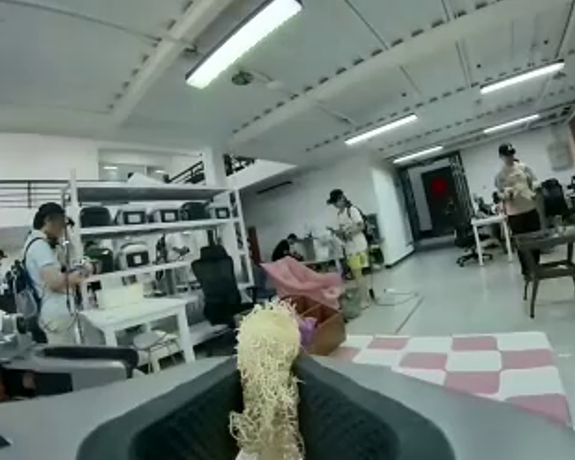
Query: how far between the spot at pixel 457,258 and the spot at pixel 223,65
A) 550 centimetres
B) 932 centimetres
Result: A
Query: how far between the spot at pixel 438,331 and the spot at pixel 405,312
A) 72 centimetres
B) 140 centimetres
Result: A
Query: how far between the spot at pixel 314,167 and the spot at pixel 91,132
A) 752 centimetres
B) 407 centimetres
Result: B
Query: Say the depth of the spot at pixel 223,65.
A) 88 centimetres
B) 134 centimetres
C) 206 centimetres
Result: C
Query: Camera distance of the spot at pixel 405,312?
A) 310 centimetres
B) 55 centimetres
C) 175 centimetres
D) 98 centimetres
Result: A
